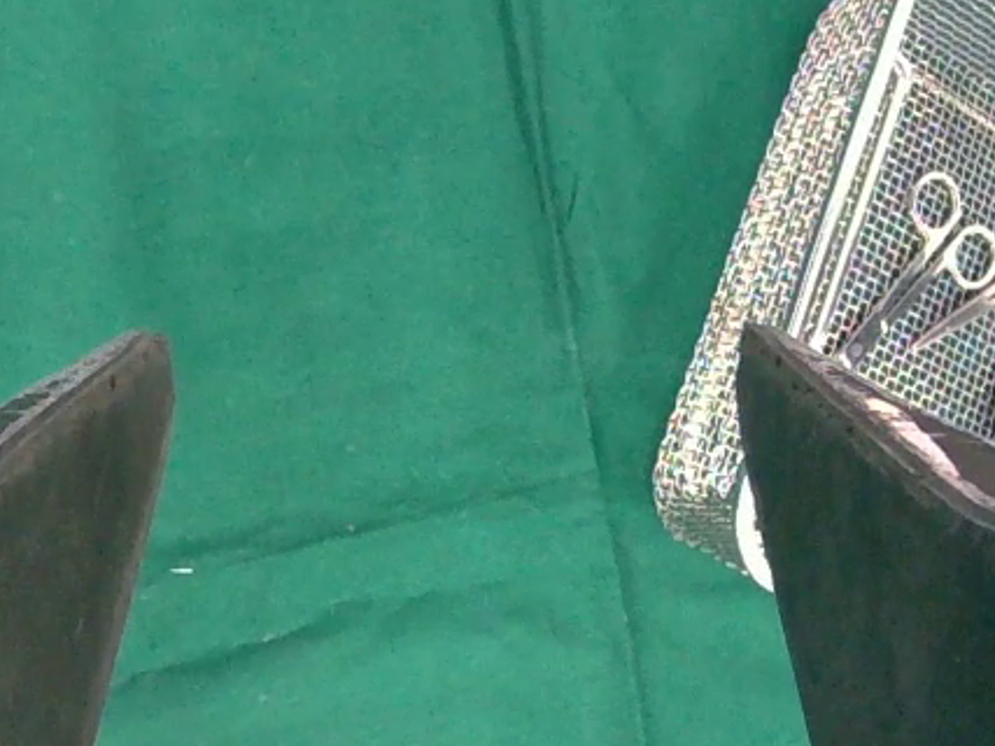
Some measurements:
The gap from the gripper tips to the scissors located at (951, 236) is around 36 cm.
